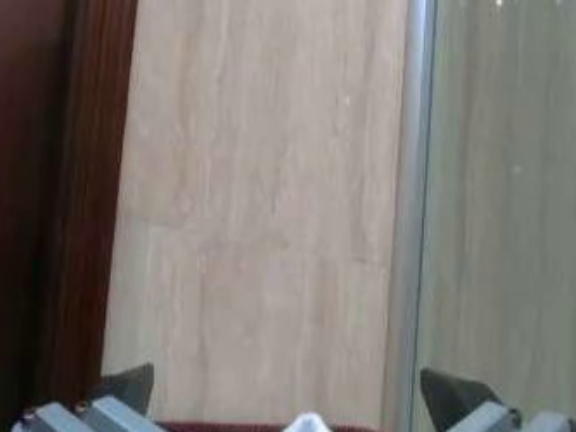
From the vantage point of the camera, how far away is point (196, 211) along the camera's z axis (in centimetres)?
78.7

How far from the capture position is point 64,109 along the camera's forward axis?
715mm

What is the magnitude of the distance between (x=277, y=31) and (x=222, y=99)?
129 mm

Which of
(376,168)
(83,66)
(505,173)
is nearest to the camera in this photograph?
(83,66)

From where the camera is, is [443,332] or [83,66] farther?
[443,332]

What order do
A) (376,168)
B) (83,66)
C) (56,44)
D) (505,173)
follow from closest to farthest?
1. (83,66)
2. (56,44)
3. (505,173)
4. (376,168)

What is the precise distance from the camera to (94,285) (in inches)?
27.11

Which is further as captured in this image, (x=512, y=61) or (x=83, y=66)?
(x=512, y=61)

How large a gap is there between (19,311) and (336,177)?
1.631ft

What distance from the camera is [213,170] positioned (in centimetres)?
80.3

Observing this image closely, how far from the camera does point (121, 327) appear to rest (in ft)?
2.383

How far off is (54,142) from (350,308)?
1.622 feet

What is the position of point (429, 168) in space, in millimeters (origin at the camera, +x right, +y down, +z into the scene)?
(245, -64, 979)

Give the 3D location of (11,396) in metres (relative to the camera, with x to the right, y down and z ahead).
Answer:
(-0.370, 0.181, 0.741)

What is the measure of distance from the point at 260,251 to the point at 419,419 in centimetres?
34.3

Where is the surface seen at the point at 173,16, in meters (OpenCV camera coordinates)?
(-0.159, -0.211, 0.773)

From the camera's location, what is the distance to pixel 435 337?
935 millimetres

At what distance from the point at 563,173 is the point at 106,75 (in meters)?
0.619

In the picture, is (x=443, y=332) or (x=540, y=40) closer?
(x=540, y=40)

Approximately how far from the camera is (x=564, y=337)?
758mm

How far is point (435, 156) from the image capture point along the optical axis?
0.978 metres

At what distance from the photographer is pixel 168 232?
0.764 metres

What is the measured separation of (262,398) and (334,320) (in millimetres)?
156
